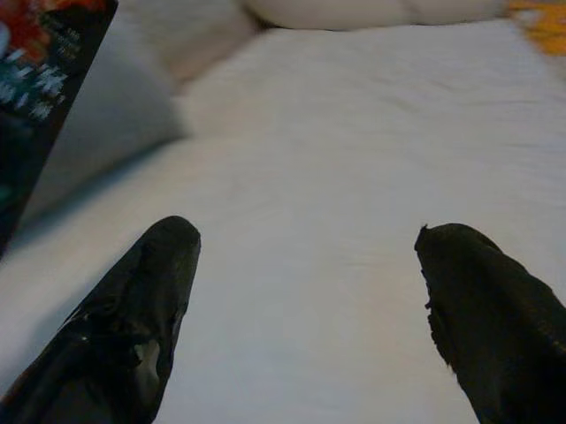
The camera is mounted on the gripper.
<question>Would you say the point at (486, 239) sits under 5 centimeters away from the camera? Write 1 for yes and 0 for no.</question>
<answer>0</answer>
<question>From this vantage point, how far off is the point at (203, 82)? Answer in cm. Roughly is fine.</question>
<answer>79</answer>
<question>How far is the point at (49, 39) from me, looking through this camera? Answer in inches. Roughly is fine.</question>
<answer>9</answer>
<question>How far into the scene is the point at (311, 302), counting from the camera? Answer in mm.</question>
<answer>305</answer>
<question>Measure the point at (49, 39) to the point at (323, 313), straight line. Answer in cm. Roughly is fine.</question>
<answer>27</answer>
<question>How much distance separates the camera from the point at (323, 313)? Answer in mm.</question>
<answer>296</answer>
